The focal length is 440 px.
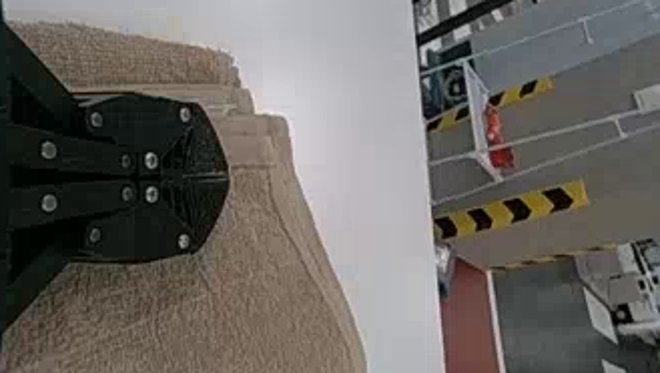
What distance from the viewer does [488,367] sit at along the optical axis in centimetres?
250.2

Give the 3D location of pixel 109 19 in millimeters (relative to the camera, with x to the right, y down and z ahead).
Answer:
(-106, -81, 219)

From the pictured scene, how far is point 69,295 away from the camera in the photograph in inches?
6.49

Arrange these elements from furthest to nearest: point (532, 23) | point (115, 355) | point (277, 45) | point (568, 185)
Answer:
1. point (532, 23)
2. point (568, 185)
3. point (277, 45)
4. point (115, 355)

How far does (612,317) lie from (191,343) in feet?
29.156

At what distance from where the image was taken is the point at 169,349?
185 millimetres

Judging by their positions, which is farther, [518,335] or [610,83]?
[518,335]

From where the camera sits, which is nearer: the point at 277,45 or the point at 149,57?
the point at 149,57

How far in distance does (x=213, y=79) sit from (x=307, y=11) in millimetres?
174

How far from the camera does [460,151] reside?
7.478ft

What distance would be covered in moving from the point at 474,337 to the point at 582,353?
2.941m

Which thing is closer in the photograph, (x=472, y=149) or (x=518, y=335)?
(x=472, y=149)

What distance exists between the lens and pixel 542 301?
12.514ft

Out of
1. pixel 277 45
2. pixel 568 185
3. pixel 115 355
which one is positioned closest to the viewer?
pixel 115 355

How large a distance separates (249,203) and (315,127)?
0.121 meters

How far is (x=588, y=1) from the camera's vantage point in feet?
6.898

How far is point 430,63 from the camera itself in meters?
2.611

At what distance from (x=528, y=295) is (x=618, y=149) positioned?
7.003 ft

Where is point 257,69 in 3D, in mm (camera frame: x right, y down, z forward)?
(-48, -79, 297)

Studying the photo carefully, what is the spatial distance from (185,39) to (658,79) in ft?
7.081

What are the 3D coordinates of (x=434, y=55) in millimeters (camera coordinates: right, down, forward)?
(648, -817, 2633)

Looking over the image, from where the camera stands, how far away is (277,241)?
0.760ft

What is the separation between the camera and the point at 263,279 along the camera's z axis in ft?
0.728
